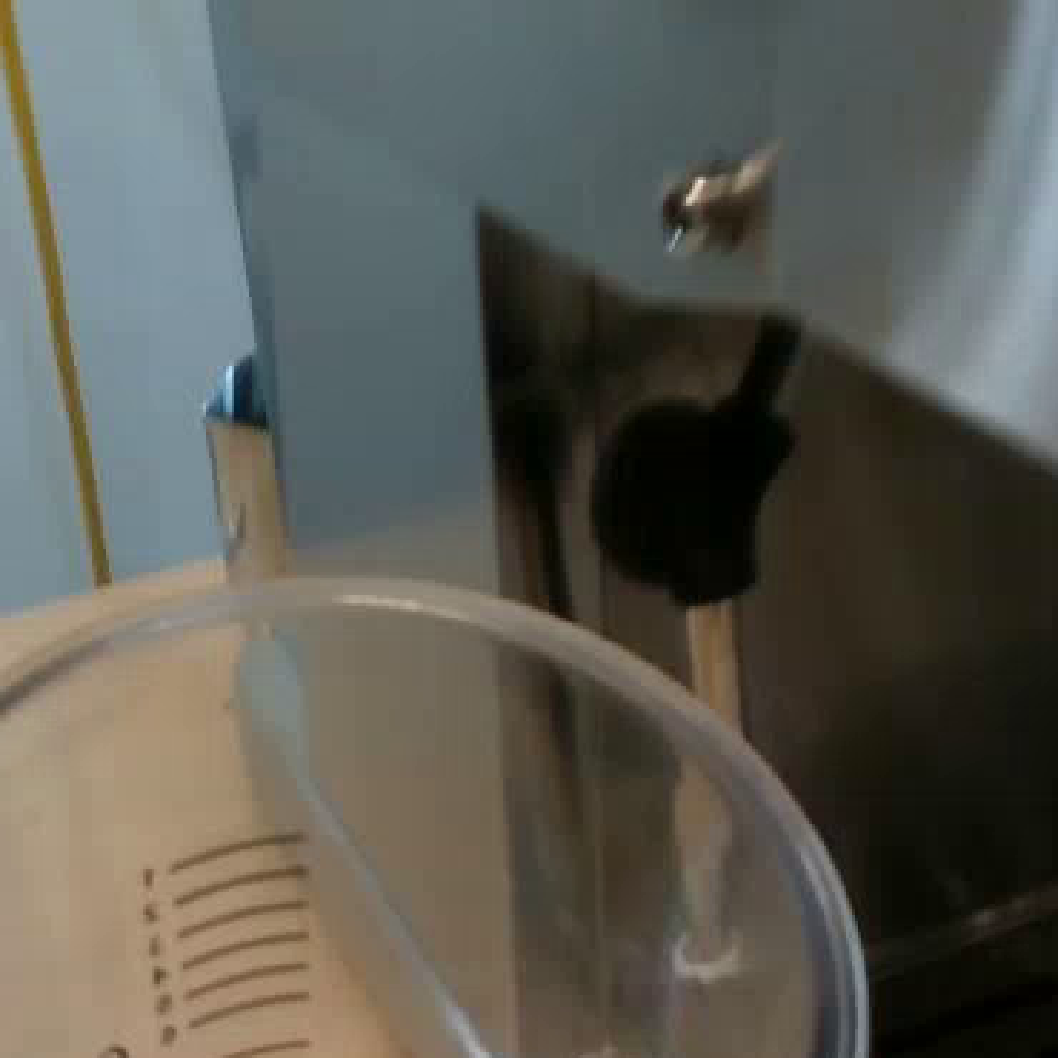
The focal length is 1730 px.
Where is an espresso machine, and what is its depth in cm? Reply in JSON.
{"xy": [936, 573], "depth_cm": 28.9}
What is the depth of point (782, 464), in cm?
24.3
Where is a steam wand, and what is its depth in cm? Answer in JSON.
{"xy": [713, 673], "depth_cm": 25.5}
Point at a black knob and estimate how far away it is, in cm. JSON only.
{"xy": [699, 487], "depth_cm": 24.0}
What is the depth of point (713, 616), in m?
0.25
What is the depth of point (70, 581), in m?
1.11
